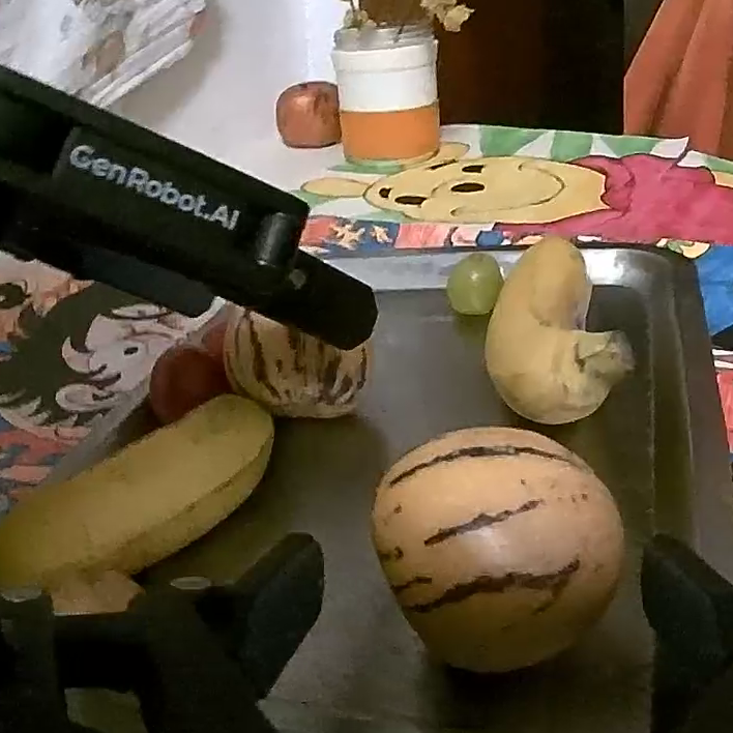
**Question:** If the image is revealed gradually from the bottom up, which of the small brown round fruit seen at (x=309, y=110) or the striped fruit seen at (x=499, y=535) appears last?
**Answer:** the small brown round fruit

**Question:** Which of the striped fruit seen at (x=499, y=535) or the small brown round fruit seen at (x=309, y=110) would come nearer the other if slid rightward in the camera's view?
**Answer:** the small brown round fruit

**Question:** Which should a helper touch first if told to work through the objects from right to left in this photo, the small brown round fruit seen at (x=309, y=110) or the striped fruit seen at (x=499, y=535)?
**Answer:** the striped fruit

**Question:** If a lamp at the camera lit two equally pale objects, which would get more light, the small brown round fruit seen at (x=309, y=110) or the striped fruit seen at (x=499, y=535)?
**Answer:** the striped fruit

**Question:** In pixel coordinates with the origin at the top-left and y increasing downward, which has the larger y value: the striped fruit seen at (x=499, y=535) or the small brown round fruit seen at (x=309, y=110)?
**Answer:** the striped fruit

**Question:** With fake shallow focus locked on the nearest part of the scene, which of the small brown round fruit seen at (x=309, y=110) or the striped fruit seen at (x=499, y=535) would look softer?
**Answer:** the small brown round fruit

